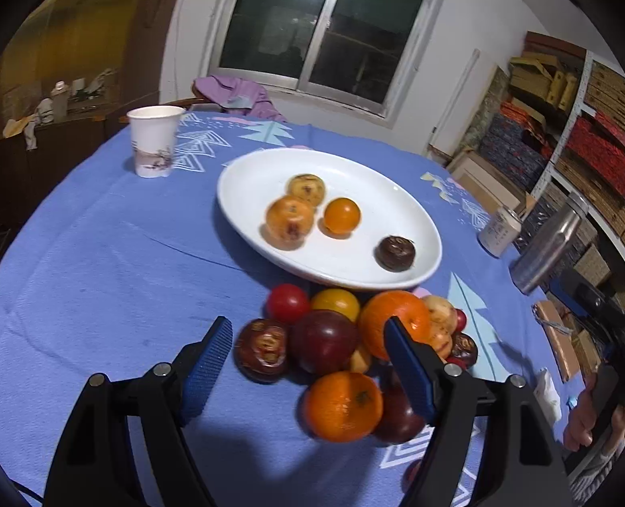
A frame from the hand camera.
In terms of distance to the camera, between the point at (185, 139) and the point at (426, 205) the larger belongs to the point at (426, 205).
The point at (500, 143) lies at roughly 114.8 cm from the camera.
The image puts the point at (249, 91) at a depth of 87.3 cm.
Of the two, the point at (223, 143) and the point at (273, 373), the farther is the point at (223, 143).
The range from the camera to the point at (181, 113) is 23.0 cm.
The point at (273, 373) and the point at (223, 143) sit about 37.5 cm from each other.
